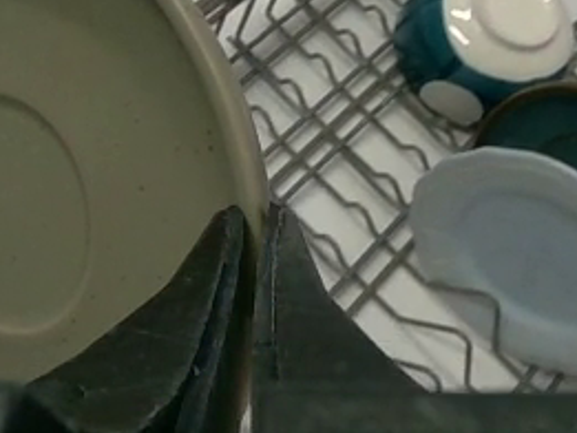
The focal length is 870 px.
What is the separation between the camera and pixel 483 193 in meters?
0.45

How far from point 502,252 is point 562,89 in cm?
9.4

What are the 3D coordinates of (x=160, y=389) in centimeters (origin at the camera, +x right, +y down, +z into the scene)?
(-1.1, 1.5, 7.7)

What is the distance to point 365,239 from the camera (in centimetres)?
52.4

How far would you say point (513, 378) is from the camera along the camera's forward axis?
1.702 ft

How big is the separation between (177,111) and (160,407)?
0.10 metres

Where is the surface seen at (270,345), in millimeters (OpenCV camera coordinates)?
(-2, 13, 90)

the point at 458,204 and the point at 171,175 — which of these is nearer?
the point at 171,175

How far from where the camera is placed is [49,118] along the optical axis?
0.603 ft

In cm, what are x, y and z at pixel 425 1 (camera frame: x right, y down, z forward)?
(8.6, -13.4, 53.2)

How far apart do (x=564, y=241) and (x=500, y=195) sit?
0.131 ft

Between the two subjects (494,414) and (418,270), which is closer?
(494,414)

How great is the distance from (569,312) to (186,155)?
0.36m

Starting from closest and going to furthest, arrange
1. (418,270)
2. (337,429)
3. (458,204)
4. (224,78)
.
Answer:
(337,429)
(224,78)
(458,204)
(418,270)

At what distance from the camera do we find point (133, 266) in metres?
0.18

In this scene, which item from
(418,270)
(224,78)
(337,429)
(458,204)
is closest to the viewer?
(337,429)

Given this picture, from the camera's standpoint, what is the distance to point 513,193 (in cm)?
44.1

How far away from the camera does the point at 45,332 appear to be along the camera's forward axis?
0.637 feet

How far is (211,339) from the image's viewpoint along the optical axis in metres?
0.09

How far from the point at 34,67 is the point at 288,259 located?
0.09 m

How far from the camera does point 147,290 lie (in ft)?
0.57

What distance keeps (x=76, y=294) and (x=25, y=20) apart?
5.9 cm

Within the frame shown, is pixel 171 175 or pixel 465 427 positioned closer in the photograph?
pixel 465 427
